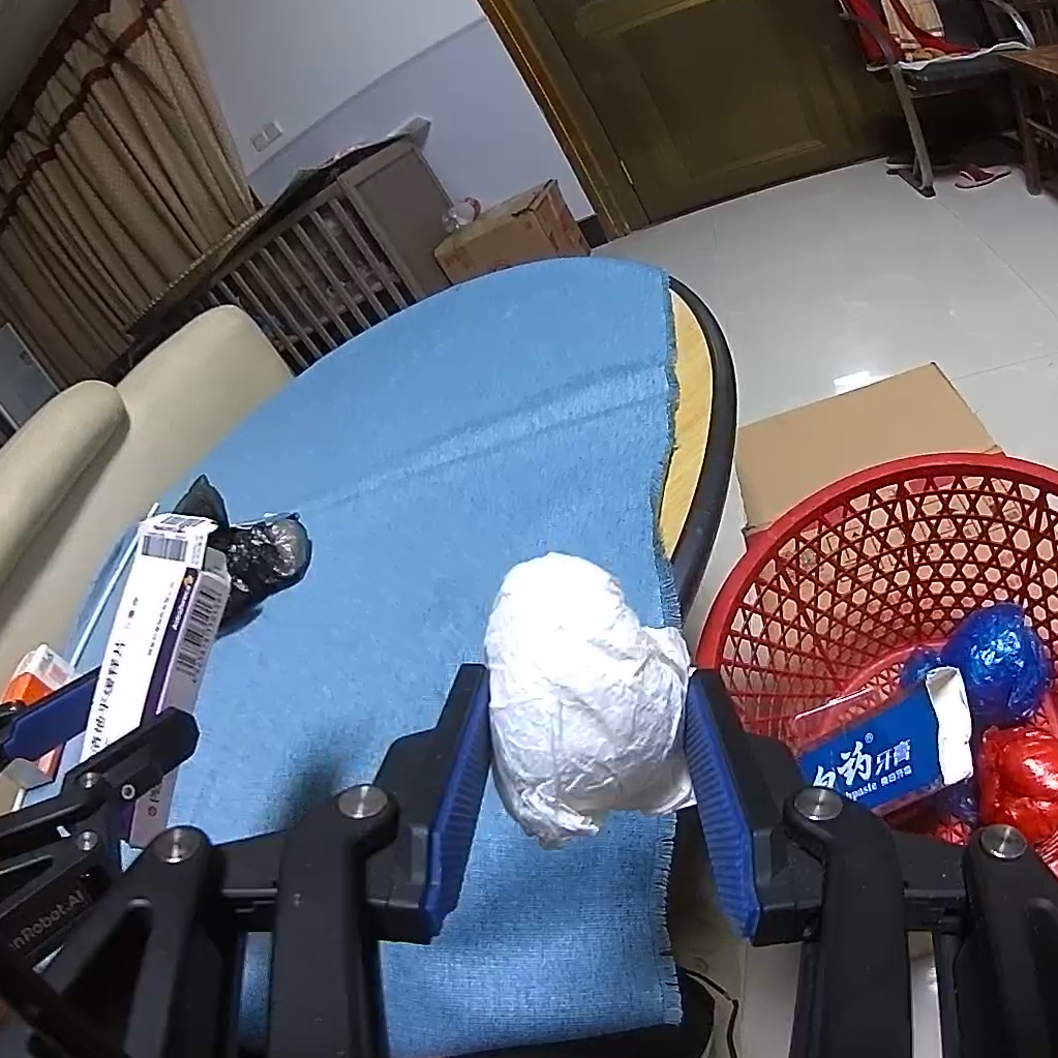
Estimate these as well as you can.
In a per-half count of items, which half's total, left or right, does the toothpaste box near <881, 757> add to? right
Which side of centre, left or right, is the only one the part of the red basket near <932, 530> is present in? right
After a horizontal flip of this frame, like a selfie preview, where would the toothpaste box near <881, 757> appear: right or left? left
